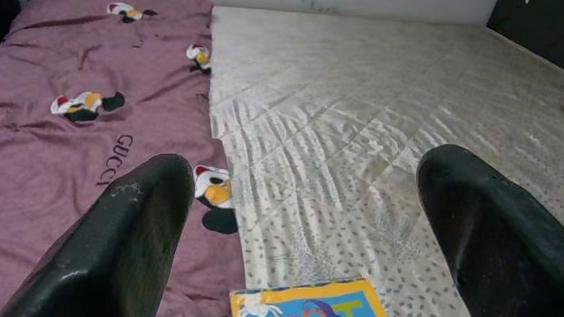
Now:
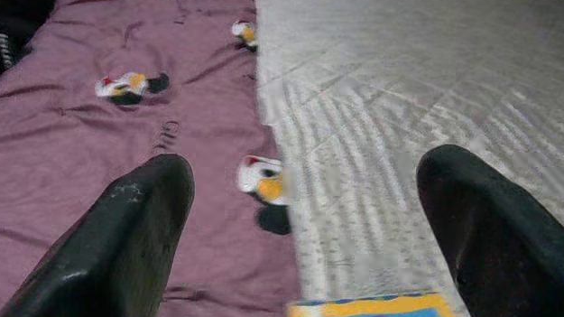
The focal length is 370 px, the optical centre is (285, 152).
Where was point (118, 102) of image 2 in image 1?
[73, 119]
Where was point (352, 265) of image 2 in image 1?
[291, 259]
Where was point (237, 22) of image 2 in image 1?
[192, 46]
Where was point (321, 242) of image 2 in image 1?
[264, 240]
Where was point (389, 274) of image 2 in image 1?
[326, 265]
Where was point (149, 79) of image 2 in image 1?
[105, 98]
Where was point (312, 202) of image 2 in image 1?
[257, 206]
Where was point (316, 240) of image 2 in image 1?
[259, 238]
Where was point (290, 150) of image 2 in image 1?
[238, 161]
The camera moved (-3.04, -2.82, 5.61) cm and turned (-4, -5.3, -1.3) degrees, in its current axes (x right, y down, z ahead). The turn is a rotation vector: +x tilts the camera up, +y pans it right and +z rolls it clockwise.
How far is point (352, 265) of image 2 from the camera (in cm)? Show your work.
Match in image 1: (291, 259)
Lens distortion: small
With the camera's turn undone = (291, 259) rotated by (4, 5.3, 1.3) degrees = (323, 232)
Disparity in y = 232 - 265 = -33 px
Pixels from centre = 232 - 152 = 80 px
Depth = (focal length × move down - pixels from centre × move ahead) / disparity = (370 × (-2.82) - 80 × 5.61) / (-33) = (-1043.4 - 448.8) / (-33) = -1492.2 / (-33) = 45.2 cm
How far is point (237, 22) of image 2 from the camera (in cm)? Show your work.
Match in image 1: (192, 46)
Lens distortion: small
With the camera's turn undone = (192, 46) rotated by (4, 5.3, 1.3) degrees = (229, 18)
Disparity in x = 229 - 237 = -8 px, too small to triangulate
Depth by eye ≈ 85.7 cm
